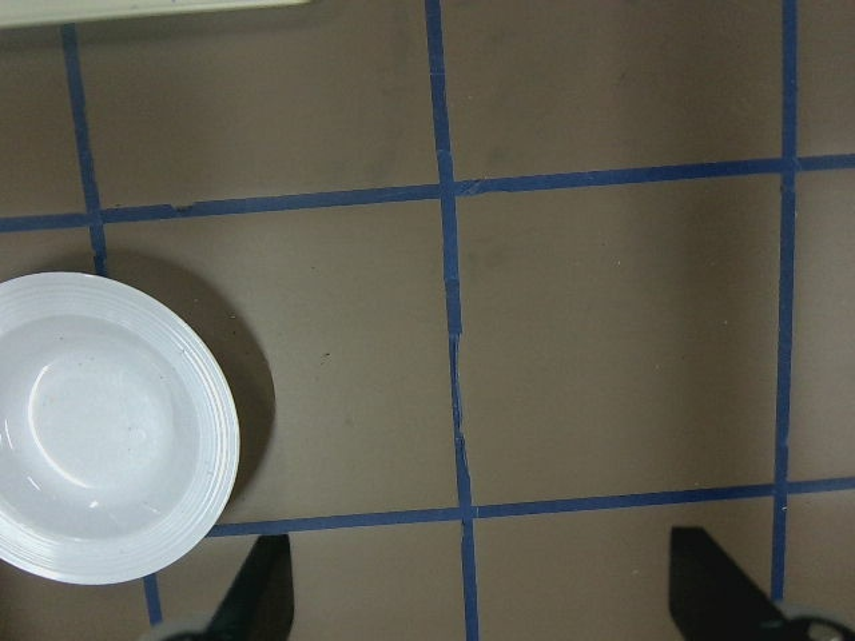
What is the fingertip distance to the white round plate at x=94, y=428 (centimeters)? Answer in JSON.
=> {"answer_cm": 38.6}
